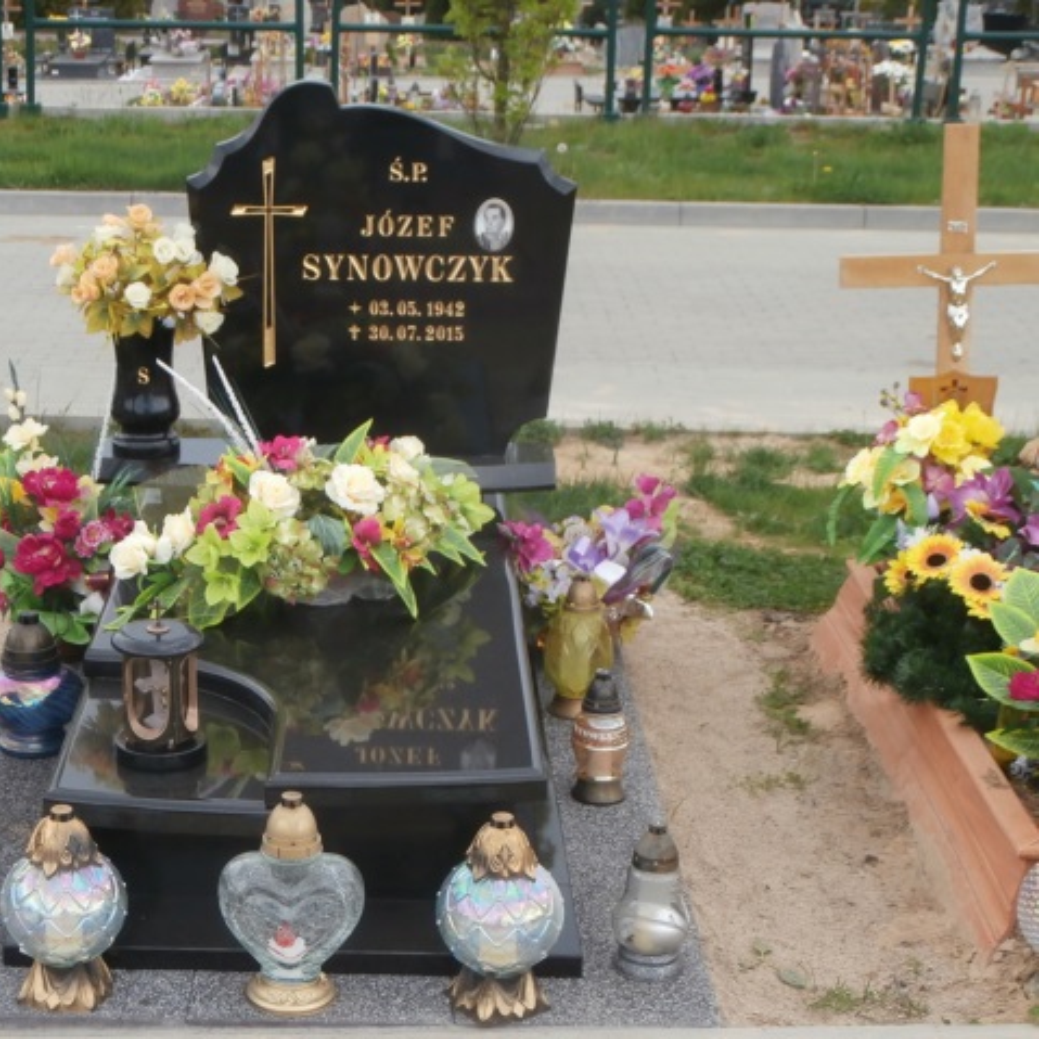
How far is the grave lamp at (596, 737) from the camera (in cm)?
381.1
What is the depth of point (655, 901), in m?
3.19
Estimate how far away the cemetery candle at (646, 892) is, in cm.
324.5
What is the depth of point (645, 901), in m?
3.19
